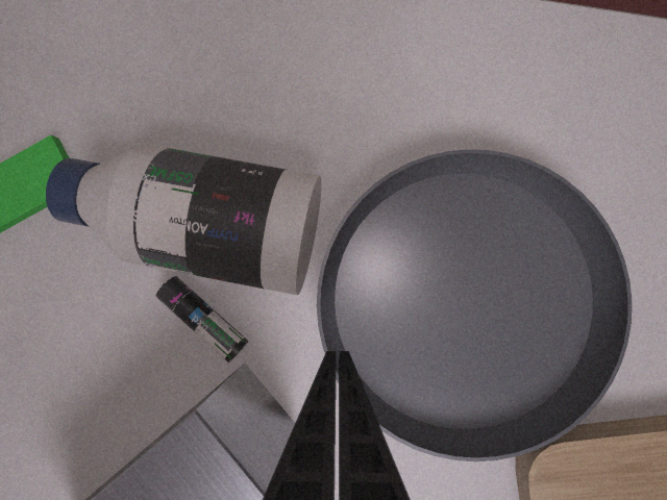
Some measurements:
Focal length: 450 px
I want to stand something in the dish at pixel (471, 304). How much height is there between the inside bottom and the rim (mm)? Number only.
18
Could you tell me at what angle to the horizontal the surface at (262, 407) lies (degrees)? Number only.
90
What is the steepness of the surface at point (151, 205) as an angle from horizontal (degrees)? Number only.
1
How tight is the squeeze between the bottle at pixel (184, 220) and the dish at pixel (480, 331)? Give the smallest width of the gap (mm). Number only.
7
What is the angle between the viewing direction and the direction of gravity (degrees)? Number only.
3
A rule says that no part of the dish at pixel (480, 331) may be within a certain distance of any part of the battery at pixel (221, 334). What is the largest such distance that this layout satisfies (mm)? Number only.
40
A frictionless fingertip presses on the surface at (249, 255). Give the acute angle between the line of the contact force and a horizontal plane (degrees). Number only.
61
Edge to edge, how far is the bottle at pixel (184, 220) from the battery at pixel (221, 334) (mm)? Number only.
9
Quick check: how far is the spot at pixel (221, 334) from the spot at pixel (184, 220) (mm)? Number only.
67
